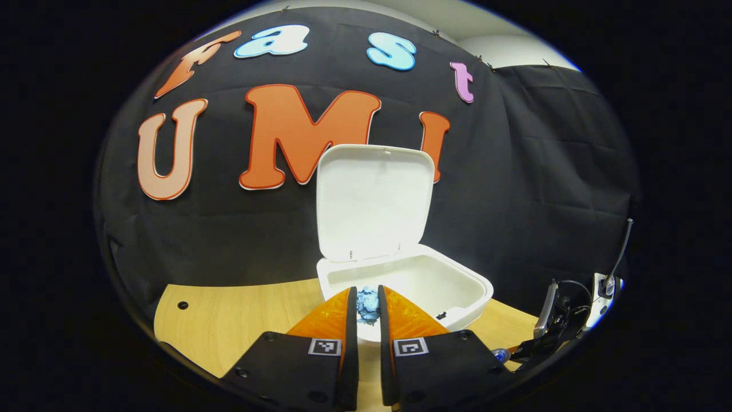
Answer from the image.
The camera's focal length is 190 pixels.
Q: distance camera the bin at (457, 297)
I need it in centimetres.
A: 23.5
Q: So how far away from us is the spot at pixel (454, 122) in this picture in centimetres?
A: 56.1
Q: From the spot at pixel (440, 174), how far is the bin at (457, 297) in centimetres?
A: 50.2
Q: What depth would a depth sensor at the camera report for the spot at pixel (386, 339) in centimetres?
A: 7.3
Q: Which one is closer to the lens, the spot at pixel (241, 126) or the spot at pixel (299, 190), in this image?
A: spot at pixel (241, 126)
